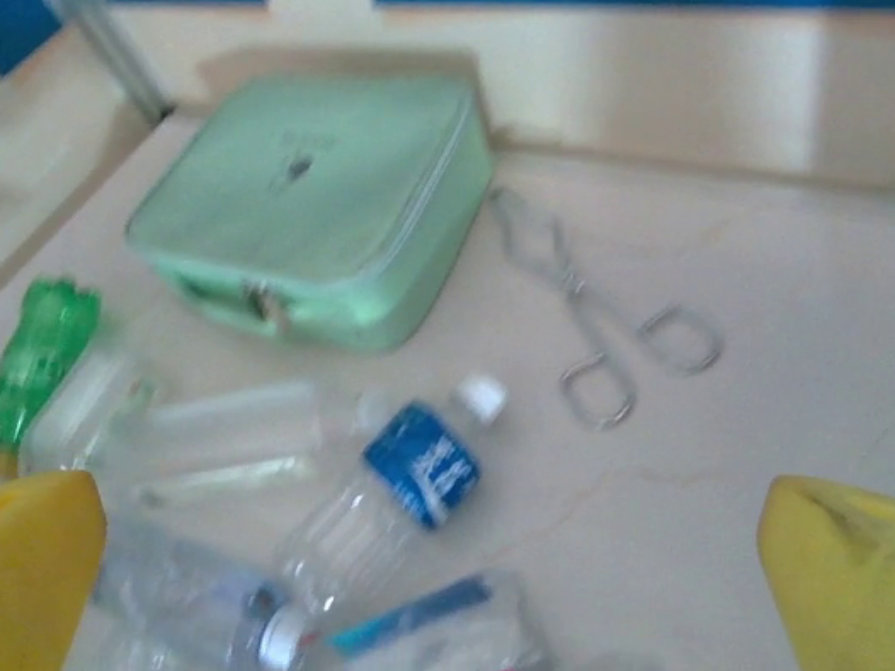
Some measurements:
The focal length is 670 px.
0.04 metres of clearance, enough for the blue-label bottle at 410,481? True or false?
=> False
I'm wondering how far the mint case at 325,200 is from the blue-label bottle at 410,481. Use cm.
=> 22 centimetres
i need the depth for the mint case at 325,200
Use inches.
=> 20 inches
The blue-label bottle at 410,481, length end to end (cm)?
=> 16 centimetres
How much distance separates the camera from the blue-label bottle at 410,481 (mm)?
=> 368 millimetres
